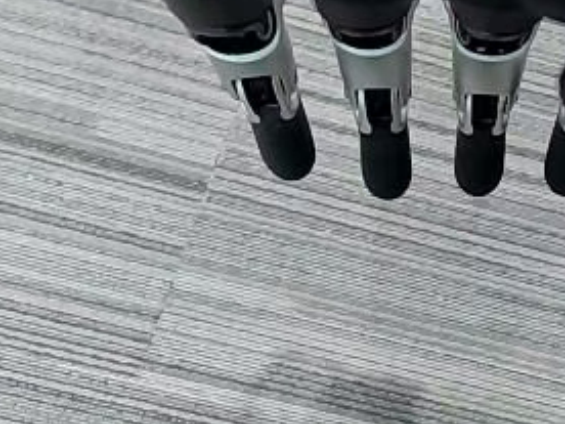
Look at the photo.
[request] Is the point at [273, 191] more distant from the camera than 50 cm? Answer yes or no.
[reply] Yes.
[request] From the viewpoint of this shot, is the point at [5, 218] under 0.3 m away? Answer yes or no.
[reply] No.
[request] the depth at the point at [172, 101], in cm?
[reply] 71.1 cm or so.
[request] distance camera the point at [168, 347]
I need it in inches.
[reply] The point at [168, 347] sits about 23.5 in away.
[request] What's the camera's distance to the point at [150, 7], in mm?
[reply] 765 mm.
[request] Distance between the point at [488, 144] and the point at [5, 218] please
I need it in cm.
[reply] I get 57.4 cm.
